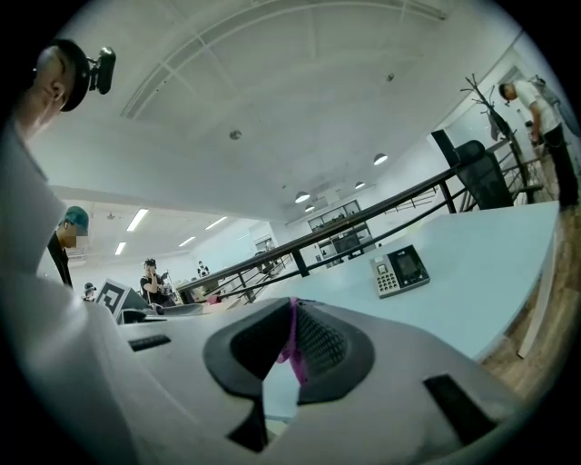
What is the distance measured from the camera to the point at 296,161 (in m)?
4.036

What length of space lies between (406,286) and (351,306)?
175 millimetres

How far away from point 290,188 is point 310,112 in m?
2.988

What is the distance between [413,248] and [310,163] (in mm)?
4672

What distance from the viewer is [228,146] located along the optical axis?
8.543 feet

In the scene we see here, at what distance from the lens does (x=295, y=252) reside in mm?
1019

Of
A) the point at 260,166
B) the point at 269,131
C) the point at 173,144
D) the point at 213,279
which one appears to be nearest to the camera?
the point at 213,279

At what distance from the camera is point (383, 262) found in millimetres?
385

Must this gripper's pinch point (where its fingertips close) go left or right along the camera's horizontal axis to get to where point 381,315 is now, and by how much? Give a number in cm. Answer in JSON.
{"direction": "right", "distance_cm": 23.9}

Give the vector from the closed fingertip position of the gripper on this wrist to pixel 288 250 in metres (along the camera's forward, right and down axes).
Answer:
(0.912, -0.016, 0.101)

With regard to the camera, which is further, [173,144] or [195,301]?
[173,144]

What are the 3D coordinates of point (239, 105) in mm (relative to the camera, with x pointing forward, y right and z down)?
(1892, -944, -2253)

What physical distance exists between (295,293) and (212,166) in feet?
10.508

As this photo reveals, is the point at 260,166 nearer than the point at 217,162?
No

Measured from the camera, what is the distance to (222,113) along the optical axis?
1.891m

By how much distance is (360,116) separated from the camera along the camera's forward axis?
2873 millimetres

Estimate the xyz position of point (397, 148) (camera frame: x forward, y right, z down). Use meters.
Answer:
(3.852, 3.893, -2.991)

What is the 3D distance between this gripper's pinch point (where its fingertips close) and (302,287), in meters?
0.703

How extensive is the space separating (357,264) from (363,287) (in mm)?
285

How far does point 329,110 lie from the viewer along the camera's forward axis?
2598mm

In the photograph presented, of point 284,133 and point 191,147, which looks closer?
point 191,147

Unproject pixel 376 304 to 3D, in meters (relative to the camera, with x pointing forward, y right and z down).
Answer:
(0.331, 0.247, 0.218)

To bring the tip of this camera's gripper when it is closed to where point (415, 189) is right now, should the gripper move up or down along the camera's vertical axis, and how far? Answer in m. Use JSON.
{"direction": "up", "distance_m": 0.364}

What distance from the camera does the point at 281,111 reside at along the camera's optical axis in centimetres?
234.5

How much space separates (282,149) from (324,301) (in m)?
3.811

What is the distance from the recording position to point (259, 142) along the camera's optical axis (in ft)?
9.414

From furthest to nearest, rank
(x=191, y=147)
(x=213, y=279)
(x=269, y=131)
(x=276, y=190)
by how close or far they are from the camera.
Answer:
1. (x=276, y=190)
2. (x=269, y=131)
3. (x=191, y=147)
4. (x=213, y=279)
